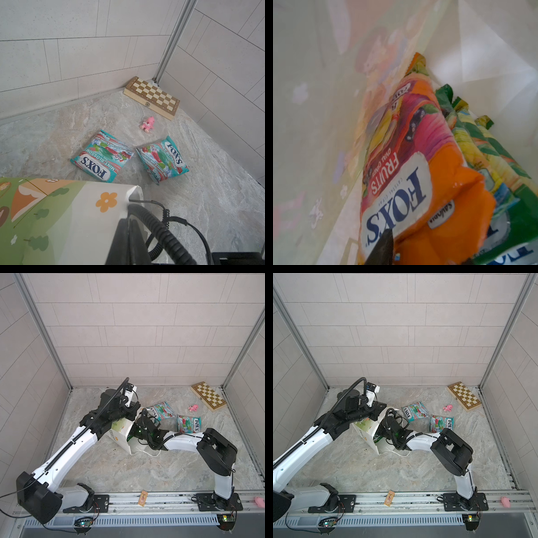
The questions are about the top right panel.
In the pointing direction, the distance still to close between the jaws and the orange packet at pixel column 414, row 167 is 0.019 meters.
